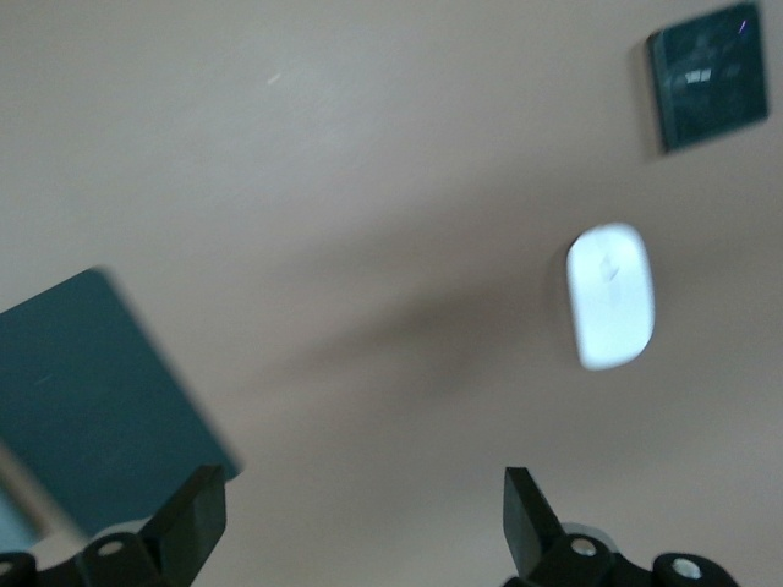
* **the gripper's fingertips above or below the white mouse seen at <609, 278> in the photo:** Below.
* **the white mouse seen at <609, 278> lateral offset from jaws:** 17.3 cm to the right.
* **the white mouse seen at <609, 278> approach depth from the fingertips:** 20.2 cm.
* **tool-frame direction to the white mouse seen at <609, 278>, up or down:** Up.
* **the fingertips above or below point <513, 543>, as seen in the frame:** Above.
